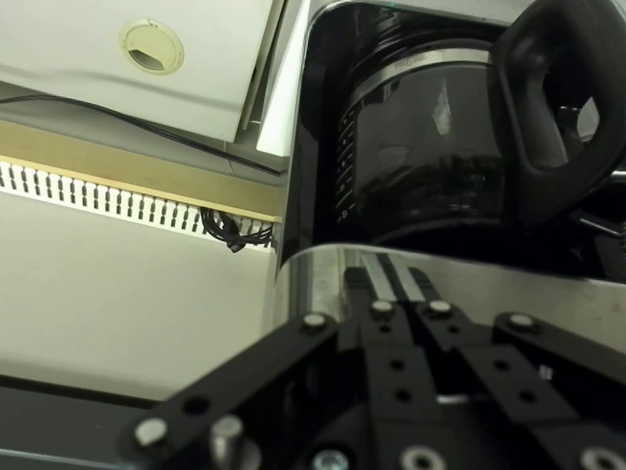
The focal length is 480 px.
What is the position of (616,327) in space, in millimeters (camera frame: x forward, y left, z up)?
(186, -115, -35)

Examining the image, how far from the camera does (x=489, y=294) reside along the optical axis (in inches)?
7.32

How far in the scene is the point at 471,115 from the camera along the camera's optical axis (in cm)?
27.4

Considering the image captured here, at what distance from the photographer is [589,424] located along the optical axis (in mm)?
82

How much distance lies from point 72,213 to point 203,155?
18.1 cm

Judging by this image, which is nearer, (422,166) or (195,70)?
(422,166)

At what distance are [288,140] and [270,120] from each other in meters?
0.026

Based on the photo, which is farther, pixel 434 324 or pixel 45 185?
pixel 45 185

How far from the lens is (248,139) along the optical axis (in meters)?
0.659

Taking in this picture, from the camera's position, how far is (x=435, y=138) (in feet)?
0.901

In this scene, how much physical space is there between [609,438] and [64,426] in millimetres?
452

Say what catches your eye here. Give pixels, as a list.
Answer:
- dark glass carafe (425, 143)

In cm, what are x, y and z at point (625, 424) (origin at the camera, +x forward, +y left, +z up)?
(10.4, -6.6, -4.0)

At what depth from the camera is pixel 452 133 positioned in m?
0.272

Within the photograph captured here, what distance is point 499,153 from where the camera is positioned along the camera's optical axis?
25.8 cm

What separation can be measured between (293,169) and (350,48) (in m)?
0.091

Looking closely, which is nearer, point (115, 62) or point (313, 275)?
point (313, 275)

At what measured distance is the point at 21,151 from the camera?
0.518 meters
